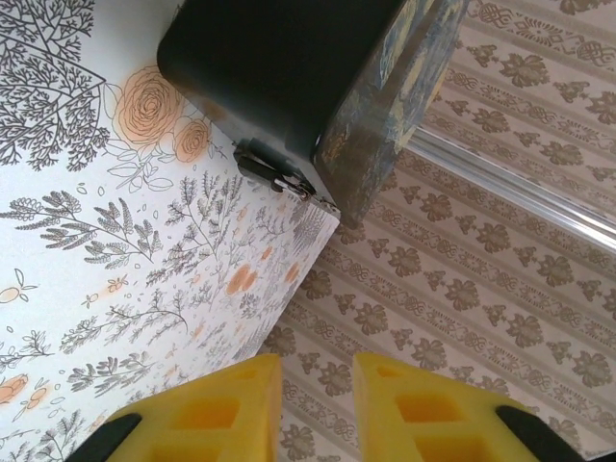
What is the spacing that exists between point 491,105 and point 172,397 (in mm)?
721

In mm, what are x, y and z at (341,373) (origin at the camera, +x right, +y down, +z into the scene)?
(60, 287, 755)

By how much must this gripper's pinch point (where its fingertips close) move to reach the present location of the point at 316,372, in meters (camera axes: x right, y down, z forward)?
(0.008, 0.251, 0.668)

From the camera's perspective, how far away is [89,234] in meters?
0.183

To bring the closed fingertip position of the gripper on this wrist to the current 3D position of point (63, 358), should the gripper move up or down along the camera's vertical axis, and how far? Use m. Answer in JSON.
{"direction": "down", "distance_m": 0.039}

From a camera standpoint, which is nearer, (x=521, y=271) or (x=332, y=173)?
(x=332, y=173)

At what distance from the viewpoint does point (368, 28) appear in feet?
0.463

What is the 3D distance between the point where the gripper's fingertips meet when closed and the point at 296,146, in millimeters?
86

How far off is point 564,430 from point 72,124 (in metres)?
0.885

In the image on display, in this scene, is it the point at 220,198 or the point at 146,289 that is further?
the point at 220,198

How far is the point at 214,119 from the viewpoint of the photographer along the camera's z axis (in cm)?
21.0

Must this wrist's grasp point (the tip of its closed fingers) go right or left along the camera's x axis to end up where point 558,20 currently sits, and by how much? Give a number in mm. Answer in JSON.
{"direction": "right", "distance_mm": 306}

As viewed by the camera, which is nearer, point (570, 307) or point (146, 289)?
point (146, 289)

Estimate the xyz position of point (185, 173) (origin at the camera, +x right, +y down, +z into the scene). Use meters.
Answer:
(-0.076, -0.035, 0.227)

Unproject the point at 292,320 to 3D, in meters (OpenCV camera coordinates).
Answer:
(-0.041, 0.189, 0.794)

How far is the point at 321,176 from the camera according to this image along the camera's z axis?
0.173 metres

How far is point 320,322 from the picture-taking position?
787mm

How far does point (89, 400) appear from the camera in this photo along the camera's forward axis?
266 mm

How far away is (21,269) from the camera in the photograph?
0.523ft

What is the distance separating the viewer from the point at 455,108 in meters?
0.712

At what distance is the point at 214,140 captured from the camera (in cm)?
23.5

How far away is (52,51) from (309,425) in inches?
29.92

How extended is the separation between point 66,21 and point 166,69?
4.4 cm

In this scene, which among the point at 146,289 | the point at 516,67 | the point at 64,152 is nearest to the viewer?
the point at 64,152

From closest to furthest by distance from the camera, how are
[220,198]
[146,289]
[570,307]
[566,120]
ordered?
[146,289], [220,198], [566,120], [570,307]

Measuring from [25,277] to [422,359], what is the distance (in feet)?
2.359

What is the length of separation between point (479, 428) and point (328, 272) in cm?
75.8
